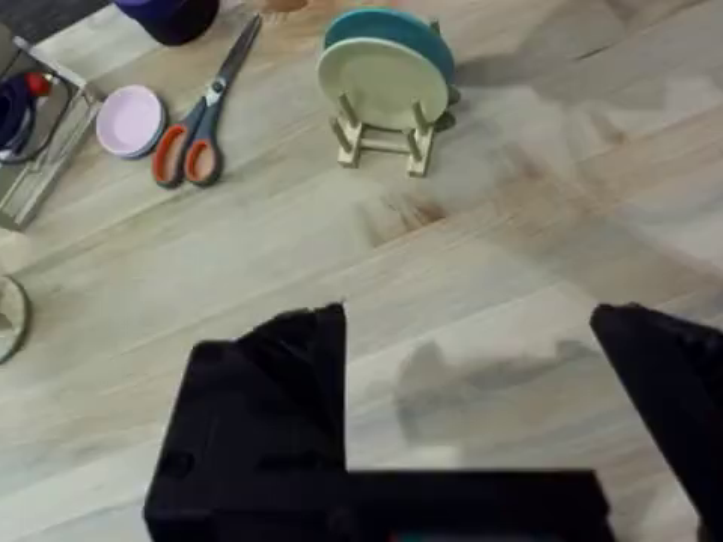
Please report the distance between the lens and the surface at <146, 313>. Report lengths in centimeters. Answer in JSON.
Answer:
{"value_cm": 55.5}
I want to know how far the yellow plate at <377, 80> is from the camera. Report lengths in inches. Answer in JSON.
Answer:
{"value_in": 18.4}
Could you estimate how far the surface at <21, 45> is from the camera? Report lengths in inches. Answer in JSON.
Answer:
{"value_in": 23.8}
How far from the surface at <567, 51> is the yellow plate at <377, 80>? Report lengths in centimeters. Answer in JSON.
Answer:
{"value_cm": 18.3}
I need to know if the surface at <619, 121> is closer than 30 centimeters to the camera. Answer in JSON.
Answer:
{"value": false}
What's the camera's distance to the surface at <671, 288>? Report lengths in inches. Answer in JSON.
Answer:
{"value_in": 17.7}
